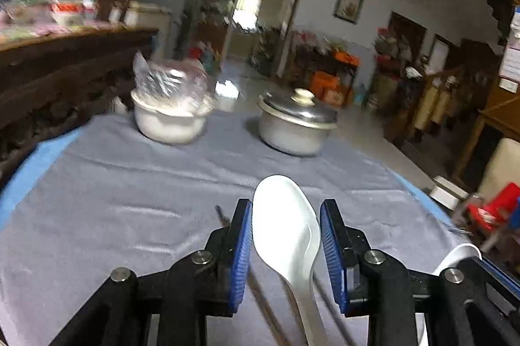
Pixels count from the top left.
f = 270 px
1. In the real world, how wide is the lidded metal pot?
Around 0.186 m.
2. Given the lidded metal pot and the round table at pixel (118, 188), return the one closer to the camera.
The round table.
